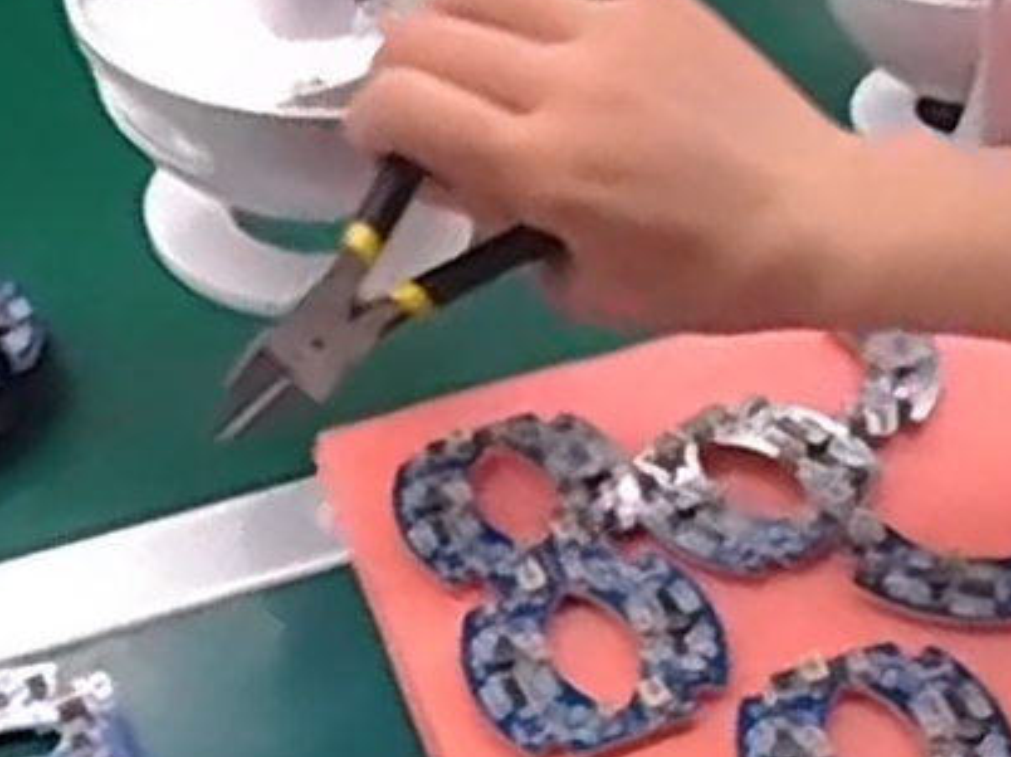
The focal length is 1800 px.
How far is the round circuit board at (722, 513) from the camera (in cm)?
51.2
